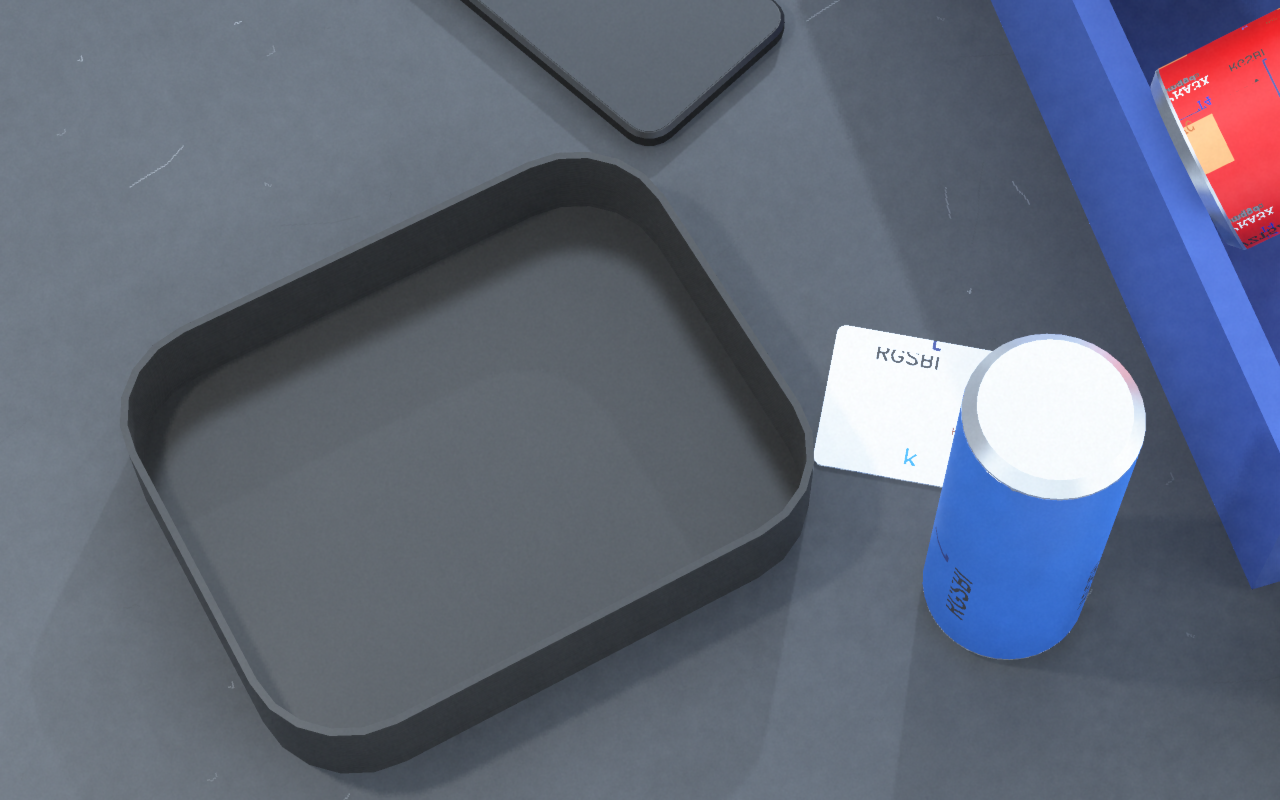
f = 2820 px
What is the distance between the camera and the tray at pixel (467,458)? [millimeters] It's about 946mm away.
What is the distance between the camera and the can at pixel (1030,493)? [millimeters] It's about 801mm away.
What is the distance between the camera and the spot at pixel (1160,119)? [millimeters] It's about 921mm away.
